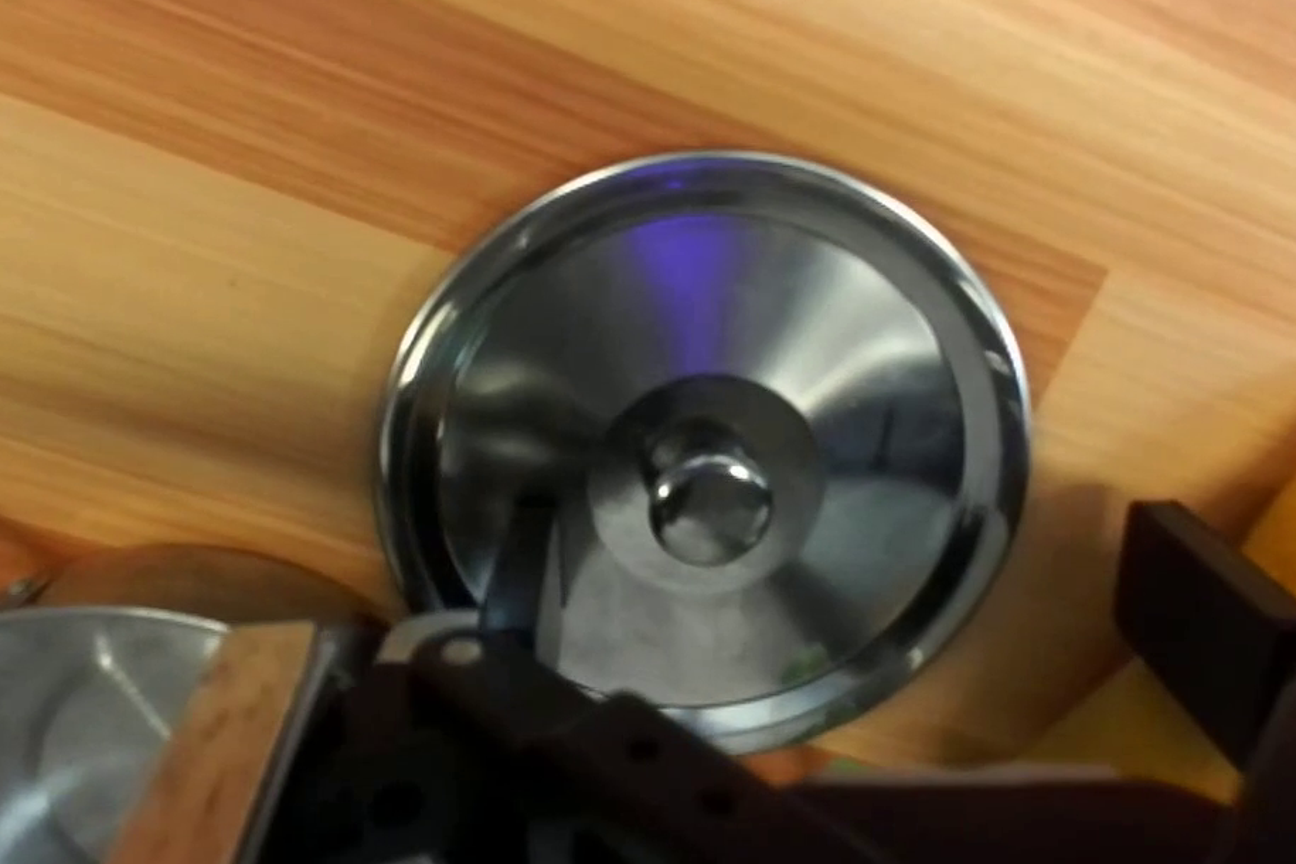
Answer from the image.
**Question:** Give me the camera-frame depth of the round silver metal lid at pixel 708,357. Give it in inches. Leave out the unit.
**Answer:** 5.9

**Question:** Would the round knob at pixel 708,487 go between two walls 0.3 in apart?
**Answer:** No.

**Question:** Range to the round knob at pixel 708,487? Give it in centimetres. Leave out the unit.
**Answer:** 15.3

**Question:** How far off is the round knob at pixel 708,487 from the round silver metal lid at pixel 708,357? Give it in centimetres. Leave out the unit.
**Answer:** 1.9

